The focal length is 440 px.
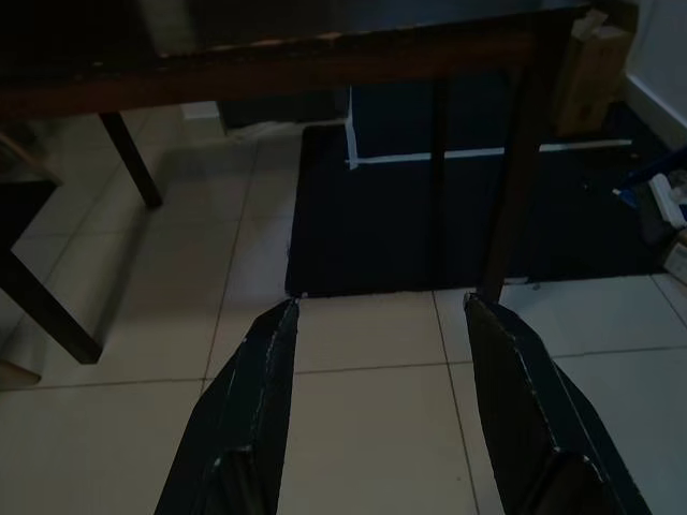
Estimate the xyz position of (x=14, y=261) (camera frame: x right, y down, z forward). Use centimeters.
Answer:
(-62.2, 0.7, 81.0)

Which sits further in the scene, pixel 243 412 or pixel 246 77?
pixel 246 77

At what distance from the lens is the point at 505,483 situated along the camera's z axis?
0.082 m

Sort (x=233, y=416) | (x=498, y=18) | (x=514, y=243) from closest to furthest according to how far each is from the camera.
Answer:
(x=233, y=416) → (x=498, y=18) → (x=514, y=243)

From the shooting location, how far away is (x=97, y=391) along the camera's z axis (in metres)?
0.959

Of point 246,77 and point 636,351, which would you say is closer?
point 246,77

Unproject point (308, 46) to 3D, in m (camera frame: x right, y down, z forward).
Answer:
(-0.046, -0.254, 0.522)

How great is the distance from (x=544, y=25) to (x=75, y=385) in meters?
1.118

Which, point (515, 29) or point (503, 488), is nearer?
point (503, 488)

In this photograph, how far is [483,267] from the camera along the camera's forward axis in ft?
2.859

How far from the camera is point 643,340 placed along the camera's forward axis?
36.27 inches

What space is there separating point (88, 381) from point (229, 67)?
0.809m

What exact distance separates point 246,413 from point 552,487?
2.02 inches

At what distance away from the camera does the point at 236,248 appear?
1235mm

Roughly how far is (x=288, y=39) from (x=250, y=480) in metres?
0.543

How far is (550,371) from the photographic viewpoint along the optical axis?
0.076 m

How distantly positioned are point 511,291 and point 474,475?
447 mm

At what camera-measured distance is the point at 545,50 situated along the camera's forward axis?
0.538 meters

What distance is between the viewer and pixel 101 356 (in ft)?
3.354

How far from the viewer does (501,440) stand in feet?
0.276

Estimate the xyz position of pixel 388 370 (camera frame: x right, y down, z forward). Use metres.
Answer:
(0.088, 0.242, 0.928)

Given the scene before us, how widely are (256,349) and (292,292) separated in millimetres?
1024

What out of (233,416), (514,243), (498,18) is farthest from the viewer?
(514,243)
